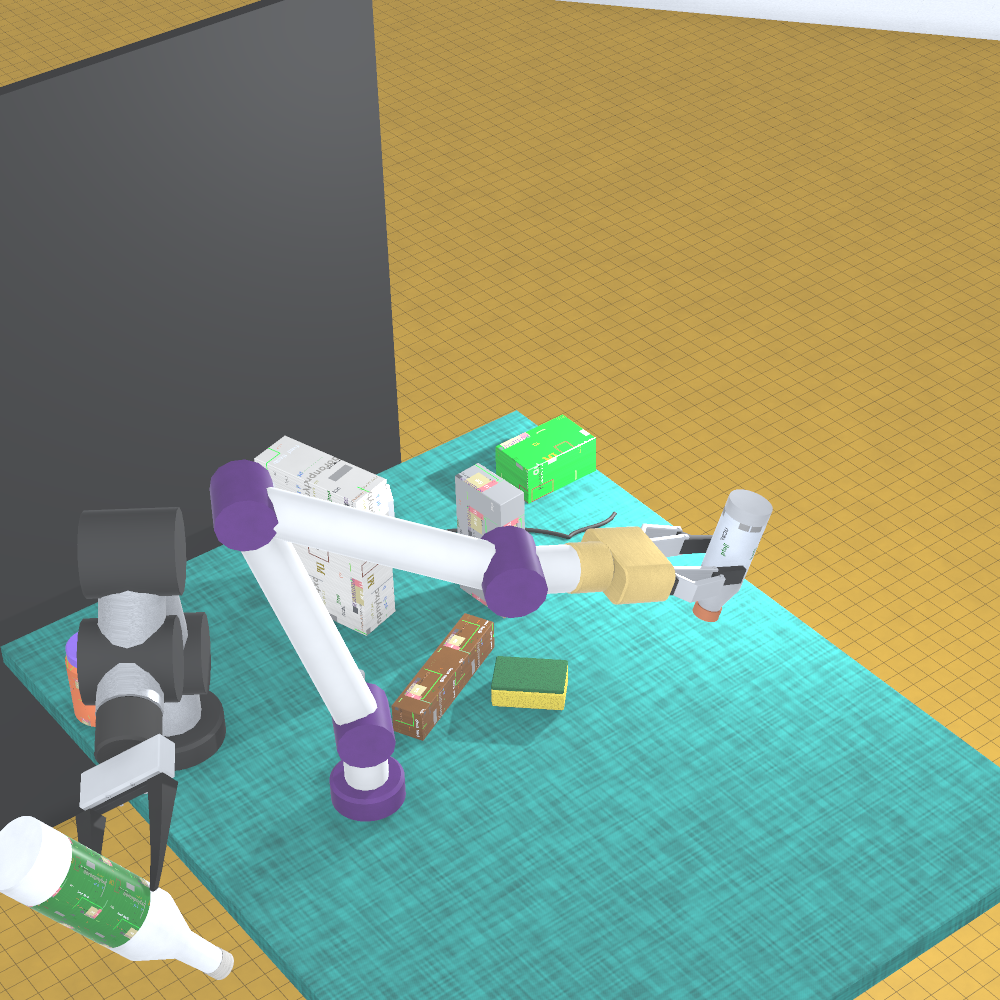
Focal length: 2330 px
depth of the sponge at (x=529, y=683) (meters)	2.75
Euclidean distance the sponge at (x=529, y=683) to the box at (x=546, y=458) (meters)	0.42
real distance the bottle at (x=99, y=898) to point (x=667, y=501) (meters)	2.07
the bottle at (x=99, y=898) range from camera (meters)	2.25
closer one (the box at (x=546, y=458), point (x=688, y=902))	point (x=688, y=902)
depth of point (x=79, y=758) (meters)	3.52
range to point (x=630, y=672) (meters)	2.81
